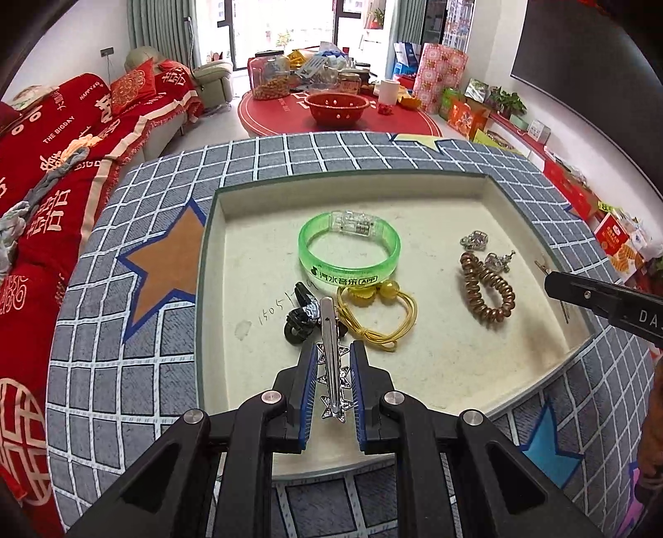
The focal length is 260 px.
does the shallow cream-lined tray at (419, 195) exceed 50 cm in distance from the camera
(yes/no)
no
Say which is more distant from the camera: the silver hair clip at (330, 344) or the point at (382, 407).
the silver hair clip at (330, 344)
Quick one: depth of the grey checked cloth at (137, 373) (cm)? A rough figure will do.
approximately 14 cm
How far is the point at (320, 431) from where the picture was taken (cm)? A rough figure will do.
approximately 13 cm
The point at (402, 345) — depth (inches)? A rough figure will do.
approximately 6 in
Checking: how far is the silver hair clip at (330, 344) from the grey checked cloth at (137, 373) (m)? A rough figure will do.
approximately 0.15 m
